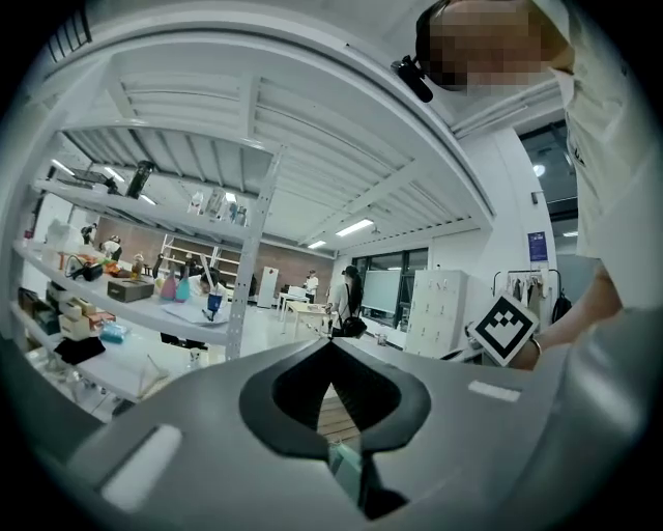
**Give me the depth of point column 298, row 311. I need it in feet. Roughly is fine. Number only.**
9

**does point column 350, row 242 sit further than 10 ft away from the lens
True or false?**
true

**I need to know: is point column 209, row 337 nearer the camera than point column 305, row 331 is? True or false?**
true

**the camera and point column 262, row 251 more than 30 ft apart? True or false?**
false

